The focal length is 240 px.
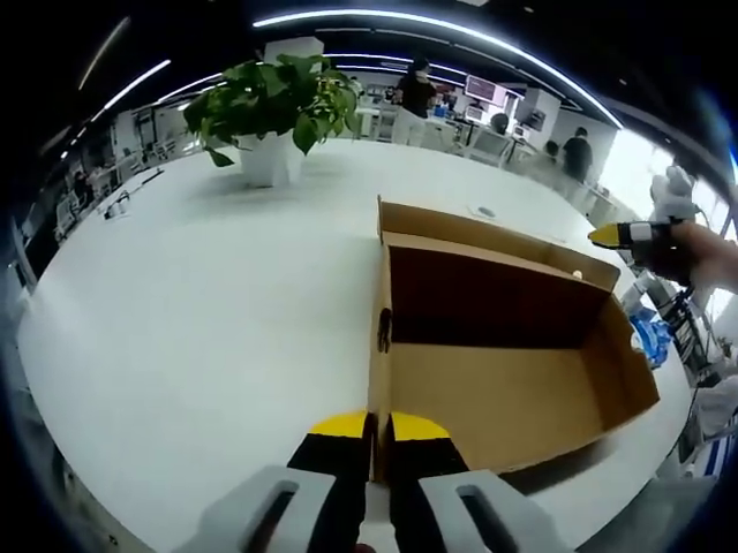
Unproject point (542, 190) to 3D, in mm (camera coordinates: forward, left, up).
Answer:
(815, -720, 482)

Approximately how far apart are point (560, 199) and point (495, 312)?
3.499 ft

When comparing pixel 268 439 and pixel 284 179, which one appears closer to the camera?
pixel 268 439

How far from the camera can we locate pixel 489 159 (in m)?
2.182

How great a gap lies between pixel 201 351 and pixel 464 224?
1.141ft

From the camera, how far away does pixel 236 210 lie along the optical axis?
0.370m

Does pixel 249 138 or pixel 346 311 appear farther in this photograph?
pixel 249 138

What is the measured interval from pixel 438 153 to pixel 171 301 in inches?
38.82

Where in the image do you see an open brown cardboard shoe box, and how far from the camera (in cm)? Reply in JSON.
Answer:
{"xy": [507, 392], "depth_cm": 18.2}

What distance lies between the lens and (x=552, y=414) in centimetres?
16.5

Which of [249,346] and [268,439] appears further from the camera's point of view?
[249,346]

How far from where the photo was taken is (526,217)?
20.46 inches

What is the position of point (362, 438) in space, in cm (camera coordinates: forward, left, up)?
(8.4, 0.7, -5.4)

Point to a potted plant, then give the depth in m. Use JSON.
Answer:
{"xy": [271, 110], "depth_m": 0.283}

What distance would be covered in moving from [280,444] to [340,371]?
8.2 cm

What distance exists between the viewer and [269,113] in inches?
11.28

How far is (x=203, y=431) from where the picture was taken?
0.141 meters

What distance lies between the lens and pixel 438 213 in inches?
11.61

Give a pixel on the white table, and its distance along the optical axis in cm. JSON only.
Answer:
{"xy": [208, 311], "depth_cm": 22.2}

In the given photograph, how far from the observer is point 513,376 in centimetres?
19.4
